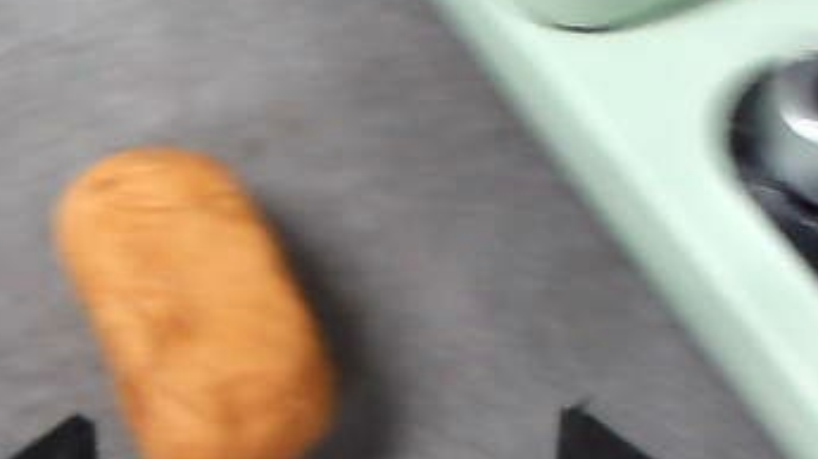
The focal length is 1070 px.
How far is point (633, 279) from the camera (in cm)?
28.4
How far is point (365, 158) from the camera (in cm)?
30.8
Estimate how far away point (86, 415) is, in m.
0.273
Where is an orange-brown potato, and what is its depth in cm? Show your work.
Position in the image: (205, 331)
Endpoints: (105, 354), (291, 279)
Size in the image = √((291 - 105)² + (354 - 279)²) = 201 px
Physical size ≈ 4.4 cm
Distance = focal length · physical size / size in the image = 1070 · 4.4 / 201 = 23.4 cm
